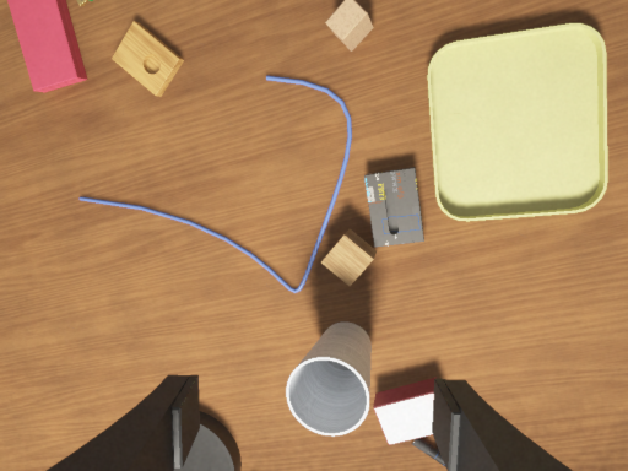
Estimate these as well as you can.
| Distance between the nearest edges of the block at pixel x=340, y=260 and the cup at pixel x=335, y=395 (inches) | 1.8 |
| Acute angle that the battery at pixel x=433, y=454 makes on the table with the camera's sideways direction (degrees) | 31 |
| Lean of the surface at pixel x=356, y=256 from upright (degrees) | 89 |
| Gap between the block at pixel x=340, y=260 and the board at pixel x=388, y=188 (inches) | 0.2 |
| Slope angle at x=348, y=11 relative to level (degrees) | 0 |
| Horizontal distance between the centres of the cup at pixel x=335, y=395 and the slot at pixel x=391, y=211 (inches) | 6.0 |
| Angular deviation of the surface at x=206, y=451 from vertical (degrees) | 90 |
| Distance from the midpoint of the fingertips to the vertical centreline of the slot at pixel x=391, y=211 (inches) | 0.4 |
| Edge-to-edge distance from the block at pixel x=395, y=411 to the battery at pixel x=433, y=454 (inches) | 0.5 |
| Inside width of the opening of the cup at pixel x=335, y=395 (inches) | 2.6 |
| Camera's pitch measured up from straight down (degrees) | 16 |
